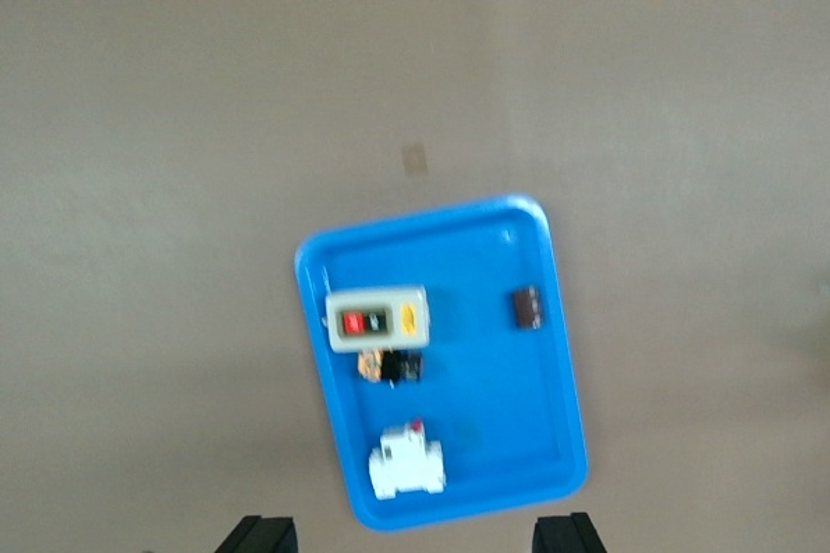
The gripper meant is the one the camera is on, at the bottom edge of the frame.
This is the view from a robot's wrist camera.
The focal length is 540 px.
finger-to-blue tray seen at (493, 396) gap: 44.2 cm
